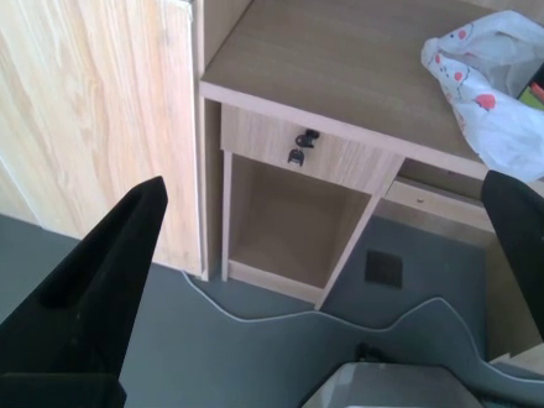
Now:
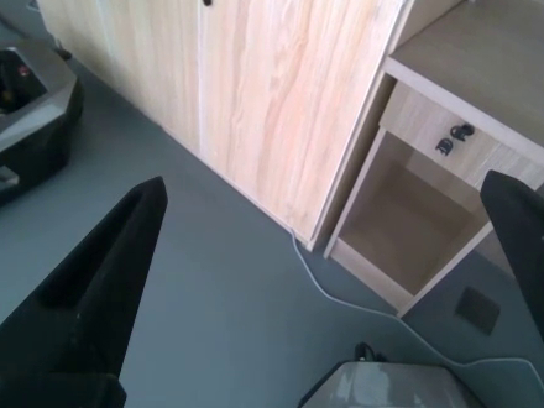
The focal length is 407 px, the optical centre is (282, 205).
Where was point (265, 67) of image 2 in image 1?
[66, 120]
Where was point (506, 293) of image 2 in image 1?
[402, 243]
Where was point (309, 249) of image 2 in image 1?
[205, 279]
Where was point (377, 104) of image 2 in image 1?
[210, 130]
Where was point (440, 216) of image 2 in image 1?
[321, 195]
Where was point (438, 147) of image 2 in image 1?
[290, 159]
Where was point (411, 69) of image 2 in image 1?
[230, 89]
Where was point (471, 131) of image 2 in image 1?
[316, 135]
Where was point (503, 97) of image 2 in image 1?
[336, 88]
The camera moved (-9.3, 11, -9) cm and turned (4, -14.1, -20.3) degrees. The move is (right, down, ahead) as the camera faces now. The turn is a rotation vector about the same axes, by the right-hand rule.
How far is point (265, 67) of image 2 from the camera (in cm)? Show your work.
In image 1: (66, 120)
Lens distortion: small
Corrected for the turn = (66, 120) rotated by (-4, 14.1, 20.3) degrees = (215, 108)
Shift in x = 215 - 265 = -50 px
Pixels from centre = 215 - 282 = -67 px
Depth = (focal length * move right - pixels from centre * move ahead) / shift = (407 * (-9.3) - (-67) * (-9)) / (-50) = (-3785.1 - 603) / (-50) = -4388.1 / (-50) = 87.8 cm
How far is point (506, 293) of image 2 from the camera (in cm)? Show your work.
In image 1: (402, 243)
Lens distortion: small
Corrected for the turn = (402, 243) rotated by (-4, 14.1, 20.3) degrees = (493, 340)
Shift in y = 340 - 293 = 47 px
Pixels from centre = 340 - 205 = 135 px
Depth = (focal length * move down - pixels from centre * move ahead) / shift = (407 * 11 - 135 * (-9)) / 47 = (4477 - (-1215)) / 47 = 5692 / 47 = 121.1 cm
